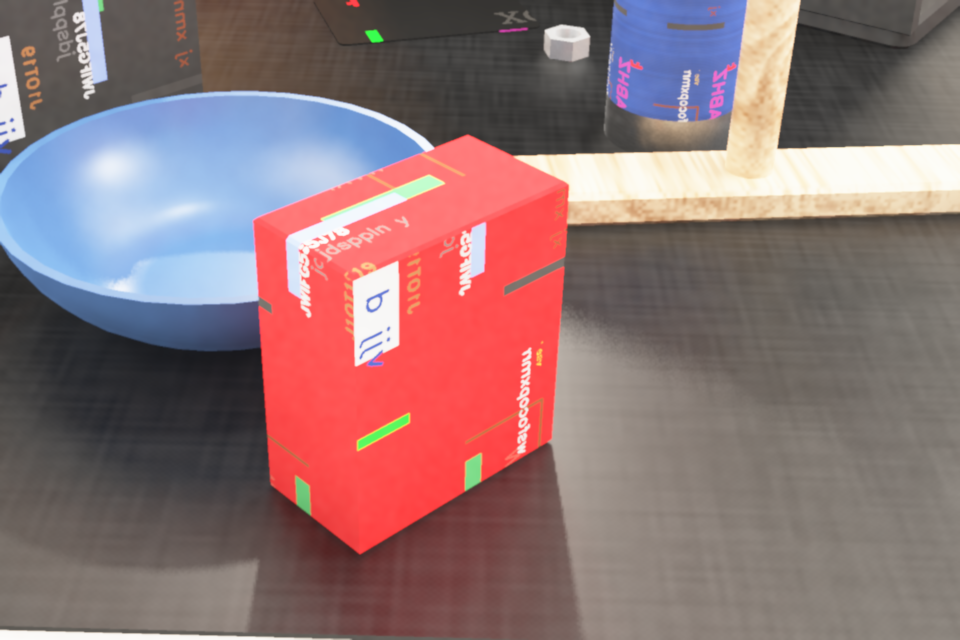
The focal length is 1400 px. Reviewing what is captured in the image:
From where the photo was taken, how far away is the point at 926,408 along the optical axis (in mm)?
367

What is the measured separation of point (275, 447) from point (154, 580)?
0.04 meters

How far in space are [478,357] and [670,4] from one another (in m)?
0.19

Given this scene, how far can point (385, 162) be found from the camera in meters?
0.42

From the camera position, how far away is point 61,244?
0.40 m

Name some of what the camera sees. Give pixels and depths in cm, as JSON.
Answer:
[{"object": "bowl", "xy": [179, 205], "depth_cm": 43.1}]

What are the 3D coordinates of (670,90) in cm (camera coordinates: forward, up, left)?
(47.1, 7.7, -6.4)

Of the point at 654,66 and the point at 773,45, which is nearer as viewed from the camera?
the point at 773,45

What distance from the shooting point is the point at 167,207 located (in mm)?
429

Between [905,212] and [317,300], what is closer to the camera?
[317,300]

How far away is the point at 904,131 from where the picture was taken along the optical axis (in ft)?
1.68

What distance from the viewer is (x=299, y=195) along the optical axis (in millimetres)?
435

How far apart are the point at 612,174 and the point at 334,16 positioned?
192 millimetres

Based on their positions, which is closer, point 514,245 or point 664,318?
point 514,245

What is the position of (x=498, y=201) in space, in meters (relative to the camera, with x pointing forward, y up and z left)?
(0.302, 0.025, -0.004)

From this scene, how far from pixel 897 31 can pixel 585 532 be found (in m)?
0.33

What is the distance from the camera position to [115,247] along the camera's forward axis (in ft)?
1.35

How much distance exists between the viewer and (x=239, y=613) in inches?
11.72
